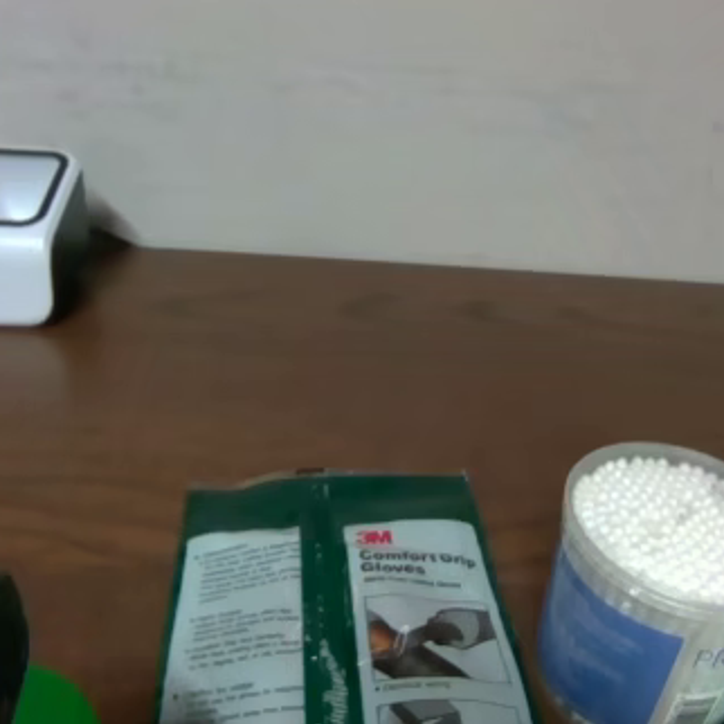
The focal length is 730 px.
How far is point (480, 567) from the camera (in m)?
0.312
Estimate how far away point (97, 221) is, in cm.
61.0
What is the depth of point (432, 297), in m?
0.568
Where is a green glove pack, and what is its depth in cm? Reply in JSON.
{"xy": [340, 671], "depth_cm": 25.9}
